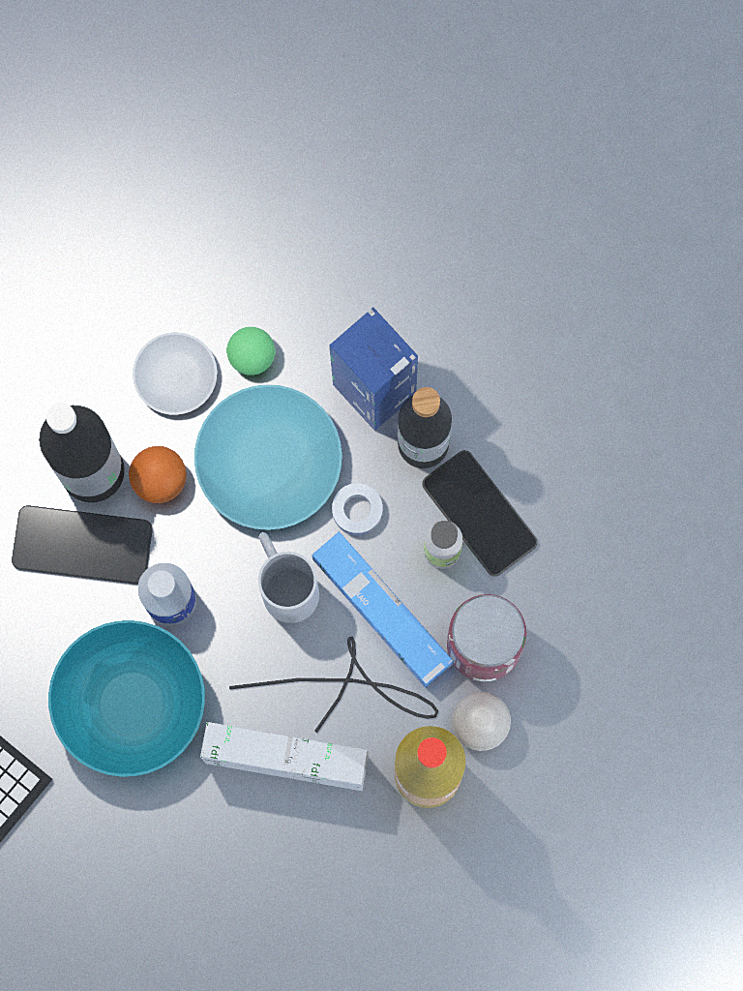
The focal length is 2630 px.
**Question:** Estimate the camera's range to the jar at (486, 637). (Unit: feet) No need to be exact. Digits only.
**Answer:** 10

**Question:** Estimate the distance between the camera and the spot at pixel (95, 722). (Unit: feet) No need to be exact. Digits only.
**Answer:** 10

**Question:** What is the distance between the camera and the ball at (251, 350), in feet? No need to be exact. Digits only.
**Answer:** 10

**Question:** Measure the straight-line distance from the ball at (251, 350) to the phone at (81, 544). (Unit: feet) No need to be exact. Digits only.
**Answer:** 1

